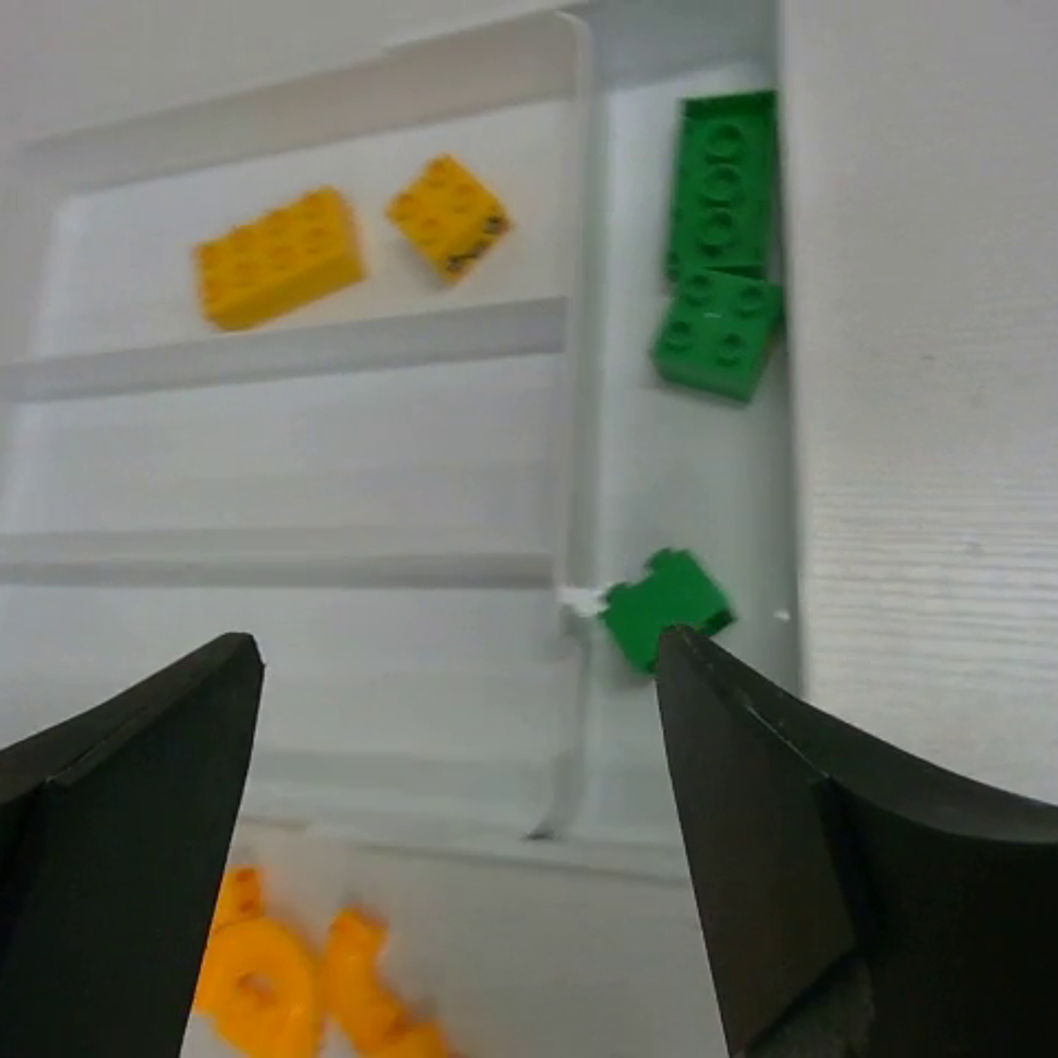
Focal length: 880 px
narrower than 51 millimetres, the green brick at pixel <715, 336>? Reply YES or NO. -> YES
